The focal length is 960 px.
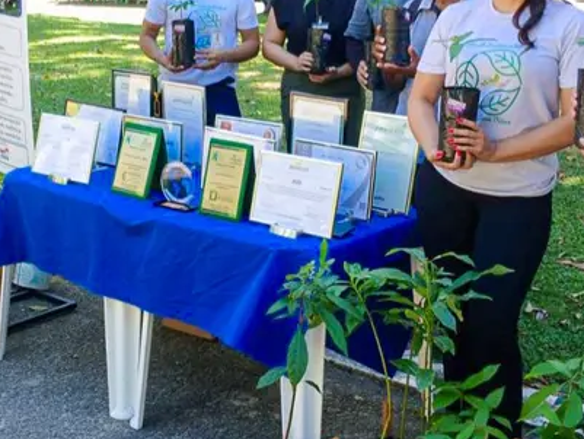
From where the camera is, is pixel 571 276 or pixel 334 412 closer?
pixel 334 412

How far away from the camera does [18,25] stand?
421 centimetres

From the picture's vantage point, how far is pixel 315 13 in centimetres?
432

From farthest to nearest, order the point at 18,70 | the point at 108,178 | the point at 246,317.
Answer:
the point at 18,70, the point at 108,178, the point at 246,317

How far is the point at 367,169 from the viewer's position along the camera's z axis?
3062 mm

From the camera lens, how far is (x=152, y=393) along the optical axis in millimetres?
3841

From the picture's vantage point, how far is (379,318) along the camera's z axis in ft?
10.4

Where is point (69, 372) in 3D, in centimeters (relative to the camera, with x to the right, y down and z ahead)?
(-93, 63, 400)

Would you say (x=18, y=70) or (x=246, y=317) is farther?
(x=18, y=70)

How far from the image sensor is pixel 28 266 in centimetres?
484

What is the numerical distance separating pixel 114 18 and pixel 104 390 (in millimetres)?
16197

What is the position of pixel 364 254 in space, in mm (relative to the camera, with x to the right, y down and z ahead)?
(227, 108, 3044)

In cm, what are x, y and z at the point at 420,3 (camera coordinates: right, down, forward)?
(51, -85, 378)

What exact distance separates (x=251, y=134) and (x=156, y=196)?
1.37ft

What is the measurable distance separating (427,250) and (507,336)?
13.6 inches

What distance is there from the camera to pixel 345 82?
4.31 meters

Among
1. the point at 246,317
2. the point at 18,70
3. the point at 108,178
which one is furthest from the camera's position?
the point at 18,70

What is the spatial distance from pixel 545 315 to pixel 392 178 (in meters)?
1.62

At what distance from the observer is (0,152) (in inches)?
177

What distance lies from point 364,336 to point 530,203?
69 centimetres

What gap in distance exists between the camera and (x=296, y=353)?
2655 mm

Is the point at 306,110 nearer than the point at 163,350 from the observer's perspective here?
Yes

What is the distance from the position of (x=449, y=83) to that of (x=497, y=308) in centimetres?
67
